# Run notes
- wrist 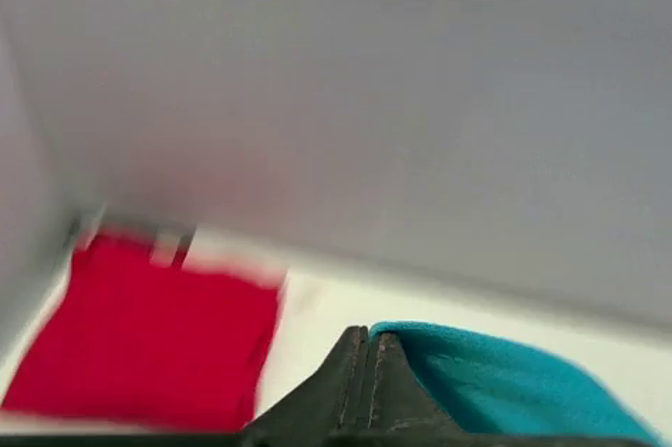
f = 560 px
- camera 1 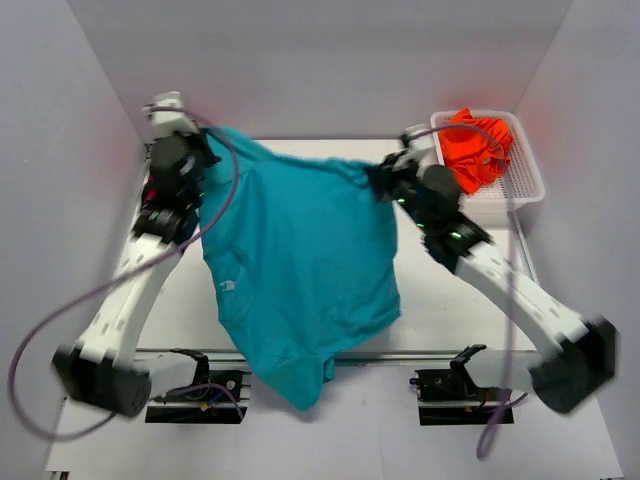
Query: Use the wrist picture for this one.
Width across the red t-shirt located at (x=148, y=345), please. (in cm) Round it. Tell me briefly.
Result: Maybe 22 cm.
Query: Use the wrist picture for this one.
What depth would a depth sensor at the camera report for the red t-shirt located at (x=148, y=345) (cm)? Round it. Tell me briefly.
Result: Maybe 55 cm.
